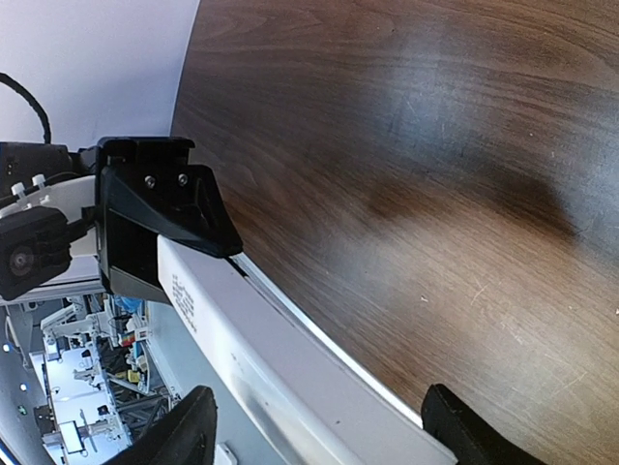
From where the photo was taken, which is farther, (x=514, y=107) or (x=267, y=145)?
(x=267, y=145)

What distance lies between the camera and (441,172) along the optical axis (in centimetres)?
20.7

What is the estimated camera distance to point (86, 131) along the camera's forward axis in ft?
1.558

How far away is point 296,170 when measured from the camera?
31.0 cm

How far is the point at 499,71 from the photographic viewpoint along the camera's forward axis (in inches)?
6.57

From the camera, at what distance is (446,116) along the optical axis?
199 millimetres

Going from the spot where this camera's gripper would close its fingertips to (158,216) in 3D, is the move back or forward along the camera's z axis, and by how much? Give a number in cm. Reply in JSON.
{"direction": "forward", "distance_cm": 5.0}

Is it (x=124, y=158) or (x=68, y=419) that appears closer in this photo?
(x=124, y=158)

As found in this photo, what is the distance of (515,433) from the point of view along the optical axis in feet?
0.557

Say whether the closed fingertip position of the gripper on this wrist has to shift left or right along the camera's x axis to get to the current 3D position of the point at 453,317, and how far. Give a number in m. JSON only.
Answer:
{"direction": "right", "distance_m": 0.094}

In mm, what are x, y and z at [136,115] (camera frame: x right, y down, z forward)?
(-325, -209, 517)

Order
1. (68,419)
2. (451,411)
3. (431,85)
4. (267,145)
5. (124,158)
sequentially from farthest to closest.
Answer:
(68,419), (267,145), (431,85), (124,158), (451,411)

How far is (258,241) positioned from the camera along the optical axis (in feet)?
1.210

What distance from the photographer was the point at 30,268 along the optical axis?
11.8 centimetres

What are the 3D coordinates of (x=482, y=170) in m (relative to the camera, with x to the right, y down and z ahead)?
(0.105, -0.037, 0.186)

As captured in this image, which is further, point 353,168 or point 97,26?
point 97,26

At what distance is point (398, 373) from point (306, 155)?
8.16 inches

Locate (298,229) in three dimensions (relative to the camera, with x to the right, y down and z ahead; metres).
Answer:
(-0.015, -0.001, 0.317)

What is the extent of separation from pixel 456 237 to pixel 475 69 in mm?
113

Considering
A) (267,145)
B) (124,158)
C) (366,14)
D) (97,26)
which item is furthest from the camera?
(97,26)

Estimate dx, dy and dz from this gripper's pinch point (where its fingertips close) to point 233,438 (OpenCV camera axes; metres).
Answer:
(-0.143, 0.309, 0.393)

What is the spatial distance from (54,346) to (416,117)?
4621 mm

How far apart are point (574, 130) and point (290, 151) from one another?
0.806 feet

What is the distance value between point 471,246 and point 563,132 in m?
0.093

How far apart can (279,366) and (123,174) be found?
129mm

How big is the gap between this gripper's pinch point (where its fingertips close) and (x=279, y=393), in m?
0.020

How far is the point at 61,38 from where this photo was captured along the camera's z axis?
1.208 feet
